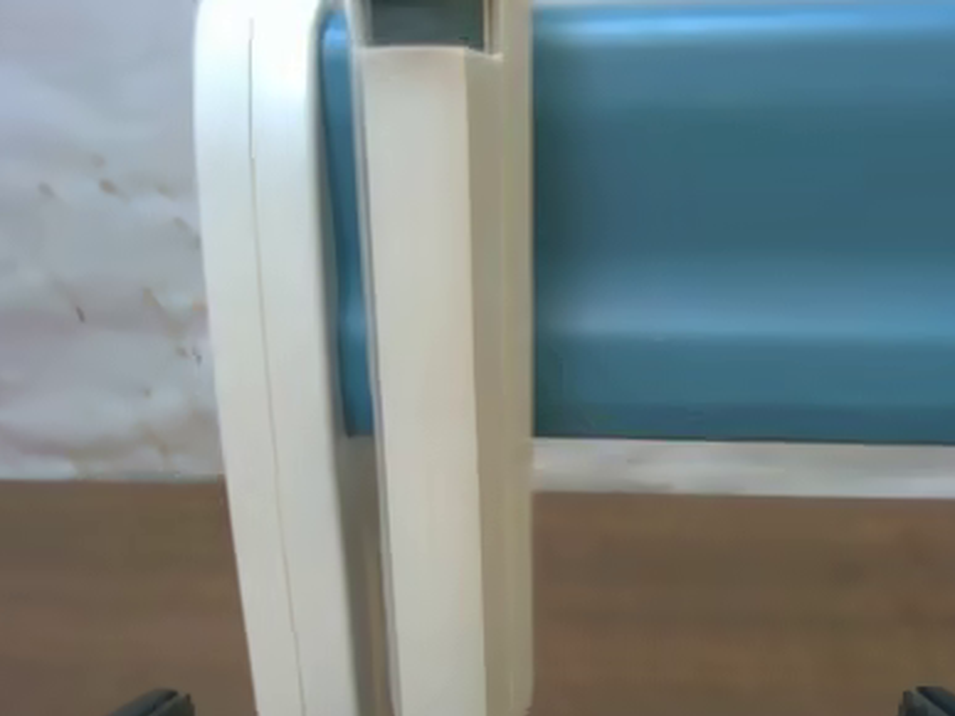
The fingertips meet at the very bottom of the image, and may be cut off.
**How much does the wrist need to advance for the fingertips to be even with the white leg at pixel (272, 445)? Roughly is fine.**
~5cm.

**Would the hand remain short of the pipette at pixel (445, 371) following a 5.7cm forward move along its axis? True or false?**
False.

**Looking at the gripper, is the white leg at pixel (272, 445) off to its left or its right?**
Left.

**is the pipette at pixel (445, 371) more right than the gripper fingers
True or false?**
False.

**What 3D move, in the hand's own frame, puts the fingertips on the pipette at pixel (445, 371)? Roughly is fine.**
2cm left; 3cm up; 4cm forward.

